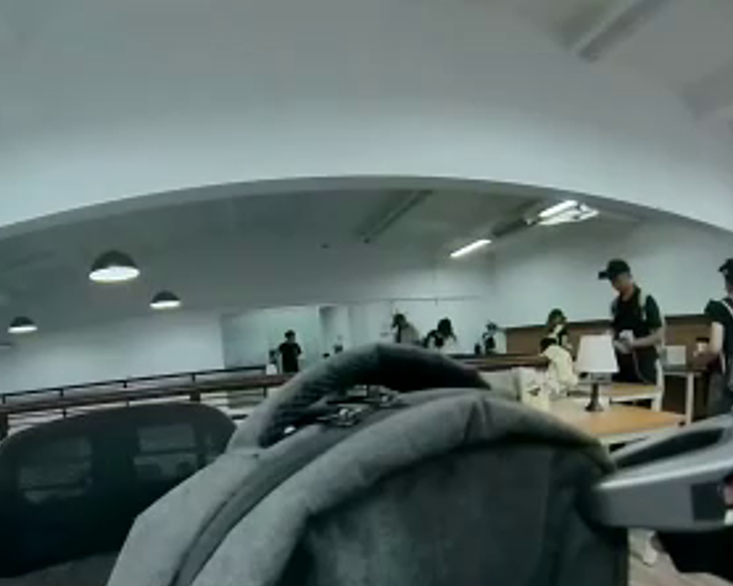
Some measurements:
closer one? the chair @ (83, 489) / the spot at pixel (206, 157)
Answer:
The chair @ (83, 489).
